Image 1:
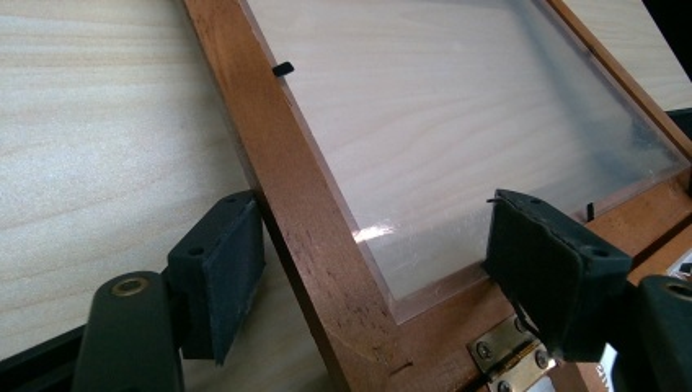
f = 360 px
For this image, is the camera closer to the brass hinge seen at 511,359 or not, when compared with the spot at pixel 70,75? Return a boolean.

True

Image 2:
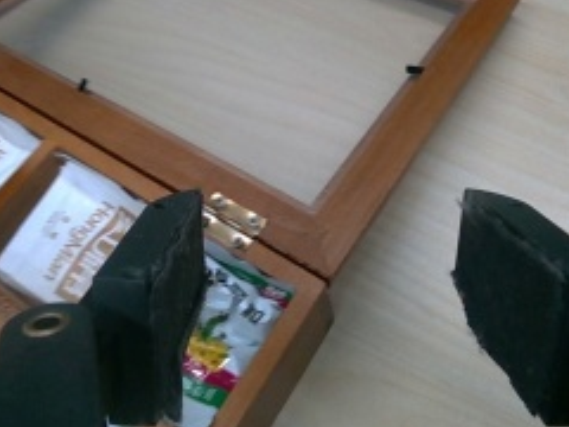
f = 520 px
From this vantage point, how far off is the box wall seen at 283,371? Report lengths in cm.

I'd say 17.4 cm.

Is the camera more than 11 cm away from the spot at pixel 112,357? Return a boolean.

False

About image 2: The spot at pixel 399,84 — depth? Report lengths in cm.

Somewhere near 26.1 cm.

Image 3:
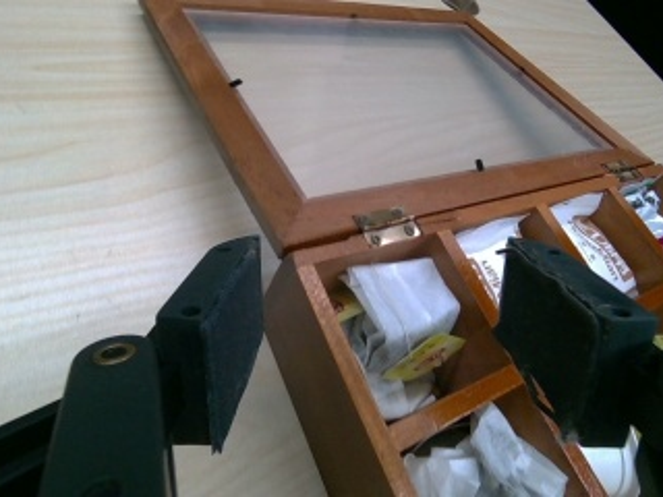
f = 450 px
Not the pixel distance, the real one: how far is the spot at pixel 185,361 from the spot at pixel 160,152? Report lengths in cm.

About 16.7 cm, straight-line.

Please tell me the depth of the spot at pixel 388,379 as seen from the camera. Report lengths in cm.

The camera is 16.3 cm from the spot at pixel 388,379.

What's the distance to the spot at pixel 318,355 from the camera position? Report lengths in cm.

I'd say 14.6 cm.

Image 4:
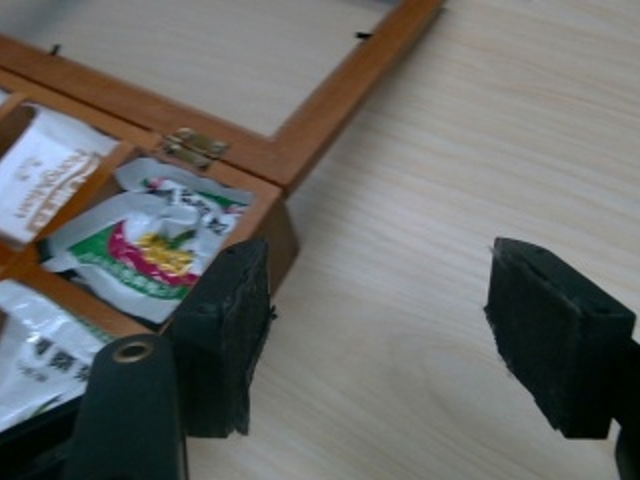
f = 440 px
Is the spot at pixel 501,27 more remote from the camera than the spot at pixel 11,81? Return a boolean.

True

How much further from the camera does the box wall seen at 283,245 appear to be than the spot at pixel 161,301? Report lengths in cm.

Depth difference is 3.4 cm.

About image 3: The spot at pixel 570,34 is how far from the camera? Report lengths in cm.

Close to 46.9 cm.

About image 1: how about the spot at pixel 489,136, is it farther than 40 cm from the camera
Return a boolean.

False

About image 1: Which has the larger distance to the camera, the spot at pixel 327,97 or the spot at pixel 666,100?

The farther one is the spot at pixel 666,100.

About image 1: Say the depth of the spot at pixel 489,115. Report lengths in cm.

About 20.3 cm from the camera.

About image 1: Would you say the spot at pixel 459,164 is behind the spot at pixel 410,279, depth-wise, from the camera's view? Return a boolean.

True

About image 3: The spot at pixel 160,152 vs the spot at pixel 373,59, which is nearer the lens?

The spot at pixel 160,152, it seems.

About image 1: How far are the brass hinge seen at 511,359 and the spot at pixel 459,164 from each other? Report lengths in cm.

They're about 10.7 cm apart.

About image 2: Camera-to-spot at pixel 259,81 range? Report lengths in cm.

Looks like 27.4 cm.

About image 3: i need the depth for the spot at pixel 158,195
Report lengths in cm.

Roughly 20.1 cm from the viewpoint.

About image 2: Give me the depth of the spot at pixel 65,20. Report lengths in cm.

It's 31.7 cm away.

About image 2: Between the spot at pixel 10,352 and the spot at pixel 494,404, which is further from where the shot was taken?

Probably the spot at pixel 494,404.

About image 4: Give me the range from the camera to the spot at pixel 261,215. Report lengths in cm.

It's about 15.0 cm away.

